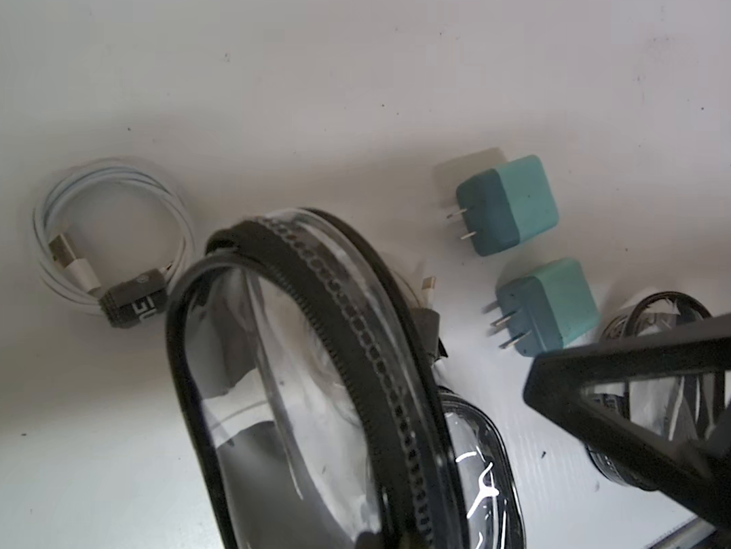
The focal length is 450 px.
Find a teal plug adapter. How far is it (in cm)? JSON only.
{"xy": [545, 301], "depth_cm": 24.2}
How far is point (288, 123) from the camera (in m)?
0.229
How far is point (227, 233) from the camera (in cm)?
11.2
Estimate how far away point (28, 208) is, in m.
0.191
